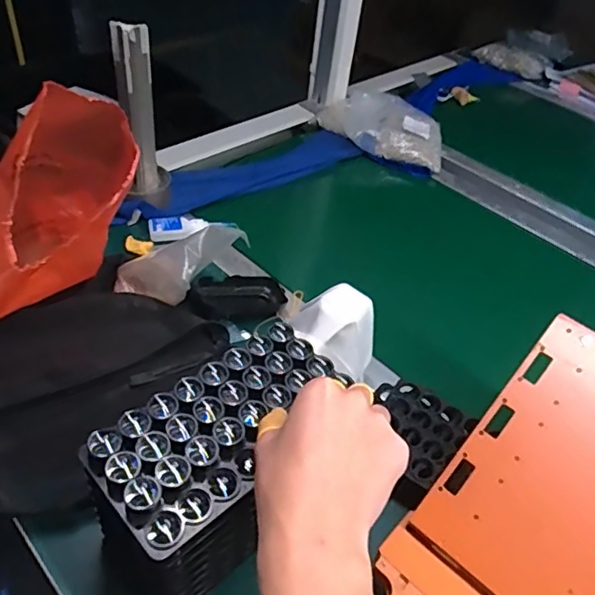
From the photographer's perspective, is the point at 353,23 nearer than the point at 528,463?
No

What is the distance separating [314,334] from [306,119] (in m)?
0.65

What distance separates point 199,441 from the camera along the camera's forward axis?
0.39 metres

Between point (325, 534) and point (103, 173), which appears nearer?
point (325, 534)

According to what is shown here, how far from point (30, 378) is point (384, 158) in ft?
2.28

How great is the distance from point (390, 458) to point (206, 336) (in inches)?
12.33

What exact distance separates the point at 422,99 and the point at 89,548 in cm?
107.5

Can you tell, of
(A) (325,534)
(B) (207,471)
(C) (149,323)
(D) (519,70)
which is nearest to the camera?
(A) (325,534)

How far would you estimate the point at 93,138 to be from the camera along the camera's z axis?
0.57 metres

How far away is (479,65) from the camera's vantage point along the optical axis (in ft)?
4.37

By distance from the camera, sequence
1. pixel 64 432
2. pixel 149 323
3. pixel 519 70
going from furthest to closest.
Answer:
pixel 519 70 → pixel 149 323 → pixel 64 432

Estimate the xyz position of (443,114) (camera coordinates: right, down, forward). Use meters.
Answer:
(0.321, -0.404, 1.206)

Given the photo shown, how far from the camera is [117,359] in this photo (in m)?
0.56

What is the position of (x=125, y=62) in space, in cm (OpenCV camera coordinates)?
(-21.1, -28.9, 66.8)

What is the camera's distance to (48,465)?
0.49 m

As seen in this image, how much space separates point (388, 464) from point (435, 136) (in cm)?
80.5

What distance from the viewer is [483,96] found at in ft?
4.11

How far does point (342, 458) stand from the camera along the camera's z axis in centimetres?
30.5

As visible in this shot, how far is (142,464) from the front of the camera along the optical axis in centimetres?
36.7

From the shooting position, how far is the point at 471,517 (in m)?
0.46

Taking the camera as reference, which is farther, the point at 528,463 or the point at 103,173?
the point at 103,173

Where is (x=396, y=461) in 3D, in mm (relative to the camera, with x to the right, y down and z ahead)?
(58, 96, 322)

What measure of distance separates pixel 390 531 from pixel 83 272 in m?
0.43
